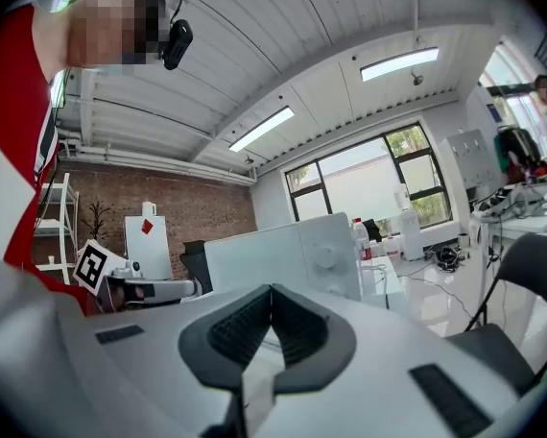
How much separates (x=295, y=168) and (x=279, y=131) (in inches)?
51.45

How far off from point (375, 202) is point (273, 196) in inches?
96.01

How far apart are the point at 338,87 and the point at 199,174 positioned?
3.006 metres

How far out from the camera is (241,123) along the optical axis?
212.2 cm

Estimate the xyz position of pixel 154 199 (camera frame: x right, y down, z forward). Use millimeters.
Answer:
(-2076, -328, 2075)

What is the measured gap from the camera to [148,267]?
1388mm

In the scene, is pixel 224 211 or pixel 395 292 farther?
pixel 224 211

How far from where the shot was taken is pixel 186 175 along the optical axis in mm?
2670

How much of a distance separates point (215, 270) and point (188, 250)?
4.413 ft

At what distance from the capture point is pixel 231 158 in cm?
308.5

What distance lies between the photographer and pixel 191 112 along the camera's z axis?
161.8 cm

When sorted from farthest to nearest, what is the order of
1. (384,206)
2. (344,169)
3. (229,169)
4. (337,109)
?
(229,169) > (344,169) > (384,206) > (337,109)

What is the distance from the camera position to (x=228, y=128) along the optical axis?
1.921 metres

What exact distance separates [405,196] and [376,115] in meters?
1.772

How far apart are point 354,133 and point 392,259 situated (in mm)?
2690

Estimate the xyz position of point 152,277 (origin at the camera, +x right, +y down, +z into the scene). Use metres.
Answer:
(-1.475, 0.725, 1.395)

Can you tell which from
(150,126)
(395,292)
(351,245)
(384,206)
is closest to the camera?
(351,245)

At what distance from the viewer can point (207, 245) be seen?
0.453m

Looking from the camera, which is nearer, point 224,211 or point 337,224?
point 337,224

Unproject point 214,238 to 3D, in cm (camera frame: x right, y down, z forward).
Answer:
(-126.1, 42.8, 296.0)

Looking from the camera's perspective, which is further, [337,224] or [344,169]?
[344,169]

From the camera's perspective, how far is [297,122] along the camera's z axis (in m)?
2.381

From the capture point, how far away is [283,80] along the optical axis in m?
1.319
